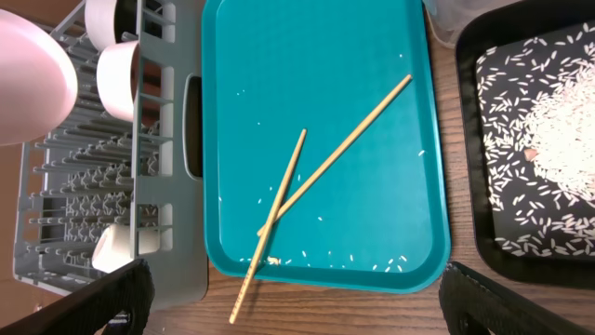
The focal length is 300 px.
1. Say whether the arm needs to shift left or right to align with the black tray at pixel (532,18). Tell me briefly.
Right, I think.
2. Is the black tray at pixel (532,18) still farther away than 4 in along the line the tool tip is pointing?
Yep.
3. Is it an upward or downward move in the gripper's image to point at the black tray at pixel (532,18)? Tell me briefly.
Move up in the image.
